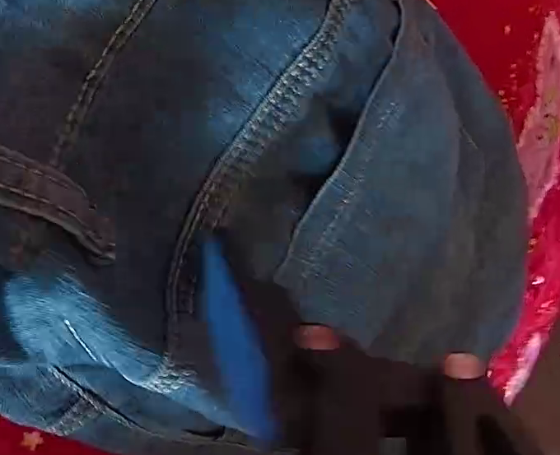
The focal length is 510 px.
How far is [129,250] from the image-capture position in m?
0.12

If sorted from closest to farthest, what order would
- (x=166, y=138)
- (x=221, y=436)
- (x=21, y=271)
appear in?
(x=21, y=271) < (x=166, y=138) < (x=221, y=436)

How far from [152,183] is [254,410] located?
60 mm

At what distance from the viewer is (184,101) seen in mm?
116

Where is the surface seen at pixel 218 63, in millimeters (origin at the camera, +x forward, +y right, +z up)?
(118, -14, 40)

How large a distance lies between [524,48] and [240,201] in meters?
0.35

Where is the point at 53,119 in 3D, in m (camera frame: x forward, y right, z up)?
(0.097, -0.047, 0.022)

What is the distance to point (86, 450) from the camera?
7.05 inches

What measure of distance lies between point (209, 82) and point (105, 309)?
59mm

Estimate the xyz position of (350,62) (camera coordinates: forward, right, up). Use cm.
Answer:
(14.6, 2.3, 4.7)

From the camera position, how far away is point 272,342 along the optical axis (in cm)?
8.7

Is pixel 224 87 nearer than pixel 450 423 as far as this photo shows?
No

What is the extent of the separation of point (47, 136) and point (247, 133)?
0.05m

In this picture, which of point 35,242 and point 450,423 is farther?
point 35,242

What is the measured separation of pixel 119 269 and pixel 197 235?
0.02m

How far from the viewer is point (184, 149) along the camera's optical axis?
12.0cm

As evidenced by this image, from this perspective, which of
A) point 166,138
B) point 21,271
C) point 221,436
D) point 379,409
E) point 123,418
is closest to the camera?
point 379,409

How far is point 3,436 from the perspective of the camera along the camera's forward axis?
5.77 inches

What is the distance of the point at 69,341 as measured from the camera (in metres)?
0.12

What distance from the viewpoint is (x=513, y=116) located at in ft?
1.26

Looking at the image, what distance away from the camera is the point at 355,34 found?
5.67 inches

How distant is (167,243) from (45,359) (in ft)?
0.15

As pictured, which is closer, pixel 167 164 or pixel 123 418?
pixel 167 164
